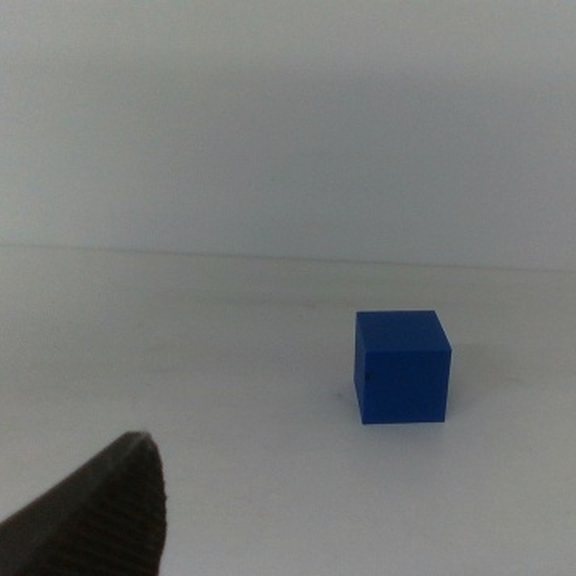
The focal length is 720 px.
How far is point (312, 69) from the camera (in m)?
0.600
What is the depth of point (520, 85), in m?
0.593
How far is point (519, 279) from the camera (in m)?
0.643
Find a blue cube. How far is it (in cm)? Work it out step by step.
Position in the image: (404, 351)
Endpoints: (402, 311), (402, 421)
Apparent size = 421 - 311 = 110 px
Actual size: about 6.8 cm
Depth = focal length * actual size / apparent size = 720 * 6.8 / 110 = 44.5 cm
